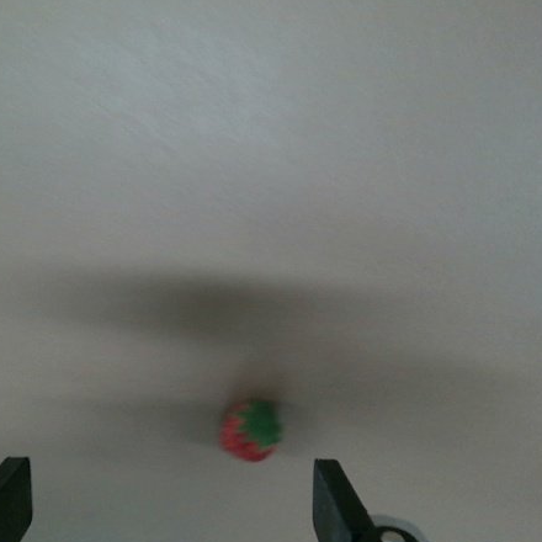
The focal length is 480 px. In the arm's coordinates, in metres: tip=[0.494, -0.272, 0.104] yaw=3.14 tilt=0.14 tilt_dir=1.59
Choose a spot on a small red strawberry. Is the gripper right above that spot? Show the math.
Small red strawberry: at (250, 437)
Going straight down, the gripper lands at: (184, 352)
Error right in the image ≈ 0.036 m
Error up in the image ≈ -0.042 m
Image right, in the arm's axes = (cos(yaw), sin(yaw)) = (cos(3.14), sin(3.14)) = (-1.000, 0.002)
Image up, in the arm's axes = (-sin(yaw), cos(yaw)) = (-0.002, -1.000)
Move = error right * image right + error up * image up = 0.036 * (-1.000, 0.002) + (-0.042) * (-0.002, -1.000) = (-0.036, 0.042) m
Goal = tip + move = (0.494, -0.272) + (-0.036, 0.042) = (0.458, -0.230) m
Distance to move = sqrt((-0.036)^2 + 0.042^2) = 0.055 m
Lined up (within 0.02 m)? 0.055 >= 0.02, so no
